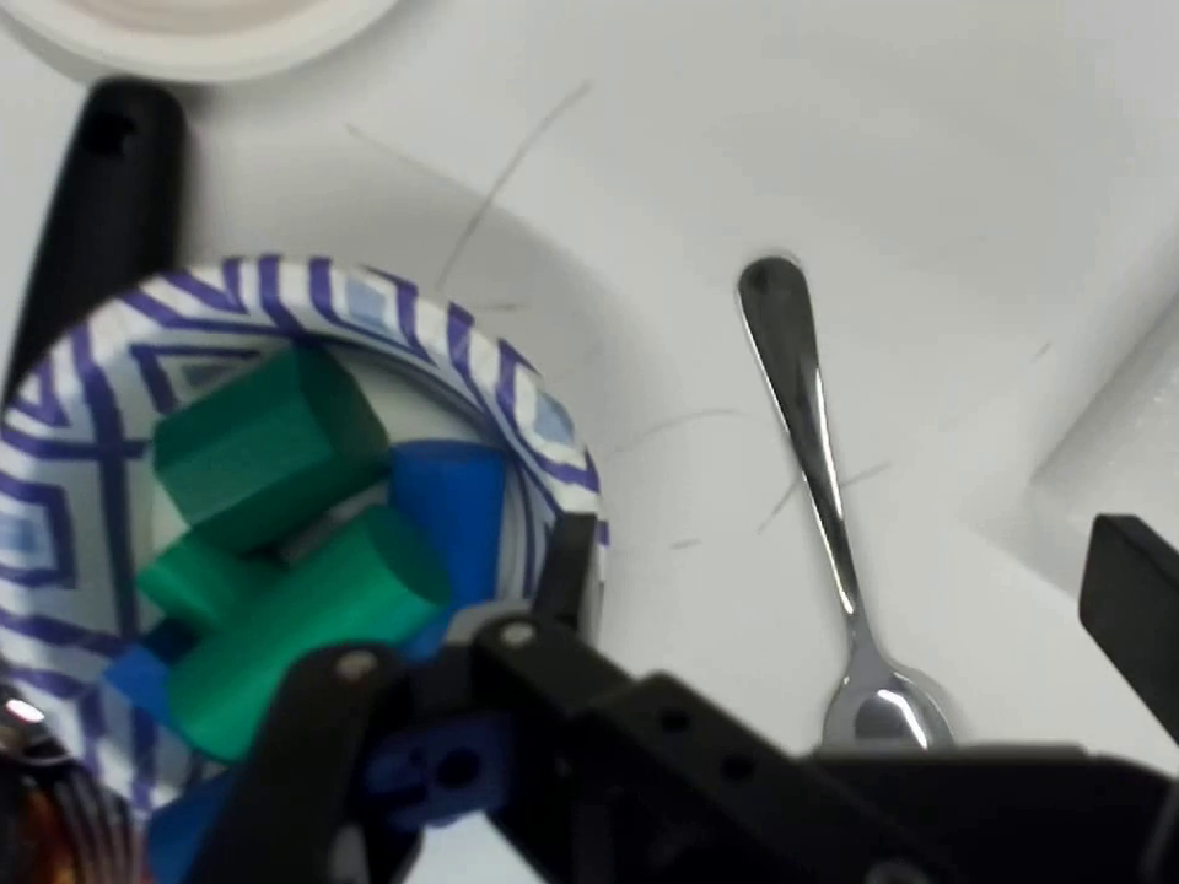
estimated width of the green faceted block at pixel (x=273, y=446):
5.1 centimetres
